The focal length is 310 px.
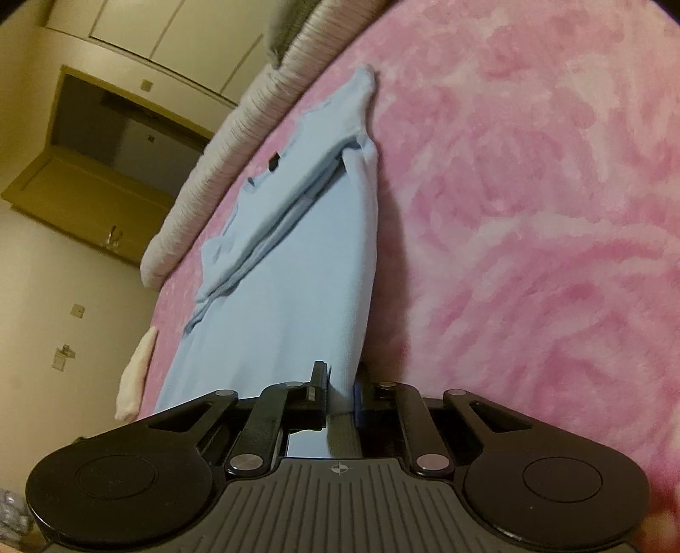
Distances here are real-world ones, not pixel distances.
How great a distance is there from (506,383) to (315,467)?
0.257ft

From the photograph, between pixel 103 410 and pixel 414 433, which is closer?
pixel 414 433

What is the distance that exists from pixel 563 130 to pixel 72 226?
2.697m

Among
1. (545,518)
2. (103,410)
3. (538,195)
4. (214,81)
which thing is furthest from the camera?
(214,81)

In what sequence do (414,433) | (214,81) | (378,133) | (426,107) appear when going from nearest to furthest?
(414,433)
(426,107)
(378,133)
(214,81)

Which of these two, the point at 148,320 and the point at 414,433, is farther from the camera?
the point at 148,320

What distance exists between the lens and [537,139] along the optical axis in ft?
0.392

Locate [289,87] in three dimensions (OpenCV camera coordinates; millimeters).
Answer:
(-108, -496, 623)

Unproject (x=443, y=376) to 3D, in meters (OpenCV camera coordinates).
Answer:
(0.045, 0.033, 0.122)

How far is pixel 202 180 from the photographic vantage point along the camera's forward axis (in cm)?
84.6

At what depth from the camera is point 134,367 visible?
0.938 m

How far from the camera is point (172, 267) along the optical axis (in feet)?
3.755

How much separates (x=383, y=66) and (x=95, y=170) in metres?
2.921

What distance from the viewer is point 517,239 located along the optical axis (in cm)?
11.6

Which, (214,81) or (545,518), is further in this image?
(214,81)

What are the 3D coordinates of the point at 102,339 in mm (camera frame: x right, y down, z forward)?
(-1621, 298, 1750)

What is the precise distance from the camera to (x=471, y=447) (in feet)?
0.207

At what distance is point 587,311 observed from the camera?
0.081 metres

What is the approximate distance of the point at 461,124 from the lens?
17.3 centimetres

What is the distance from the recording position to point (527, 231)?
0.113m

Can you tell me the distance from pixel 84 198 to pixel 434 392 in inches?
112.54

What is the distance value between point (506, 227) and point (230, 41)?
93.30 inches

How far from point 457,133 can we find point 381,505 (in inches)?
8.01
